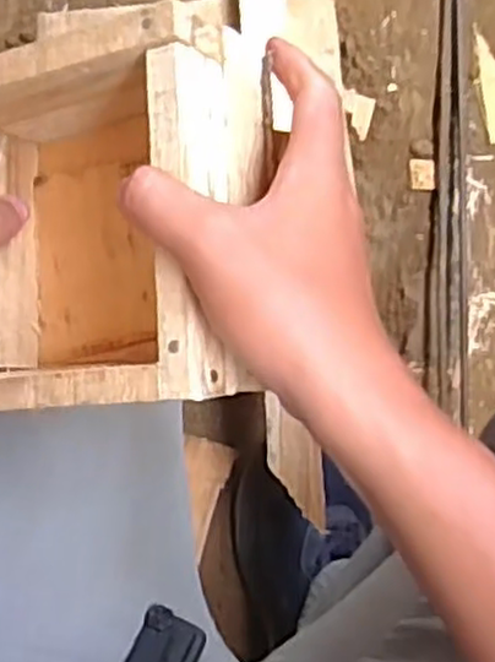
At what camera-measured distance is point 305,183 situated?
0.324 m

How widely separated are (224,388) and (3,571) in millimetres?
168

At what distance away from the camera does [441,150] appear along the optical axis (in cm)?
78.6

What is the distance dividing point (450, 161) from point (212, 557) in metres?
0.409

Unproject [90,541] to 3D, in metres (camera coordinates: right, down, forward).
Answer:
(-0.083, 0.111, 0.445)

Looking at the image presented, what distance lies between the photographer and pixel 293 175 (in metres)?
0.324

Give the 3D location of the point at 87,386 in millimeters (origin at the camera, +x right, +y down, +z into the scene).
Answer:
(-65, 23, 343)

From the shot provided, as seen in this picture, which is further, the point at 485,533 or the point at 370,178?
the point at 370,178

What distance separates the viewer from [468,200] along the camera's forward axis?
79.7 centimetres

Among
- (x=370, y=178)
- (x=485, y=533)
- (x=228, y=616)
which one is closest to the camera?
(x=485, y=533)

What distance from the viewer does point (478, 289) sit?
2.648 feet

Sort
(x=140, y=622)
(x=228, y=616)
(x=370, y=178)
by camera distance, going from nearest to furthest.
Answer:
1. (x=140, y=622)
2. (x=228, y=616)
3. (x=370, y=178)

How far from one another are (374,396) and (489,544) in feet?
0.208

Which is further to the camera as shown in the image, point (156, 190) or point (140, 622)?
point (140, 622)

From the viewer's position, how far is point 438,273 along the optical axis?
0.778 meters

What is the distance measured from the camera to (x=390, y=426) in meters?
0.298

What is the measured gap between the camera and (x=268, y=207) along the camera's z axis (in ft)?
1.031

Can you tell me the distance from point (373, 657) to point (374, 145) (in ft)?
1.539

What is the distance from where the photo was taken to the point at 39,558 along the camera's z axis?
42.6 centimetres

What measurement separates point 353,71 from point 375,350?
0.494 metres

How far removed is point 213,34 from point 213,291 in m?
0.115

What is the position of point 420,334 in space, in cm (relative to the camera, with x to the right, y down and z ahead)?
(15.4, 0.3, 76.9)
